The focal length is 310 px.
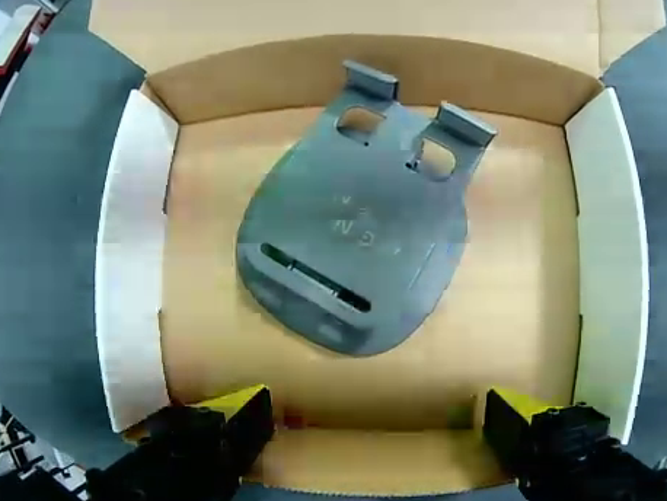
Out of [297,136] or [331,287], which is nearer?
[331,287]

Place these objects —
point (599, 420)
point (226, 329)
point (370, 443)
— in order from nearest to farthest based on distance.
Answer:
point (599, 420)
point (370, 443)
point (226, 329)

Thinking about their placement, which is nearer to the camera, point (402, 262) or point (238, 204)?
point (402, 262)

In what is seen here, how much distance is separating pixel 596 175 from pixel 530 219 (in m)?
0.03

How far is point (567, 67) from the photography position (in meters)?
0.07

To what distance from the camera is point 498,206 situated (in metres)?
0.10

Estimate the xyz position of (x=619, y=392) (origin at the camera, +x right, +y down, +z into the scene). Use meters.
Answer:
(0.095, 0.046, 0.061)

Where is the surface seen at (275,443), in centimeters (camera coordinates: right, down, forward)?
(-2.2, 6.6, 9.1)

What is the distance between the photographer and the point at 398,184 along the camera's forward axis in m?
0.09

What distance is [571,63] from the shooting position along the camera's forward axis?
0.07 meters

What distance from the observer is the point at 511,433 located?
0.06 metres

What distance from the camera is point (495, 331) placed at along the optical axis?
3.86 inches

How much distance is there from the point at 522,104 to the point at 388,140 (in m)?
0.06

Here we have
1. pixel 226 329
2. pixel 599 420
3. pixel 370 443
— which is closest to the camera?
pixel 599 420

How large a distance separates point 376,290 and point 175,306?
8.5cm

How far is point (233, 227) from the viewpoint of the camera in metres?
0.11

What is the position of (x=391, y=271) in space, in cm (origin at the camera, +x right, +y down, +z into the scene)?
(1.7, 0.6, 9.0)

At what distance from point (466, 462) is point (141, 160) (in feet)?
0.54

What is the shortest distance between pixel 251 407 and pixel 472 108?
0.14 m

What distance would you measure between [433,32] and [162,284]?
0.458 feet

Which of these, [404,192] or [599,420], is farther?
[404,192]

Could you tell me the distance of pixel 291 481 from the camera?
0.07 metres

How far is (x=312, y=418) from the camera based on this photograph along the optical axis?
10.2 cm
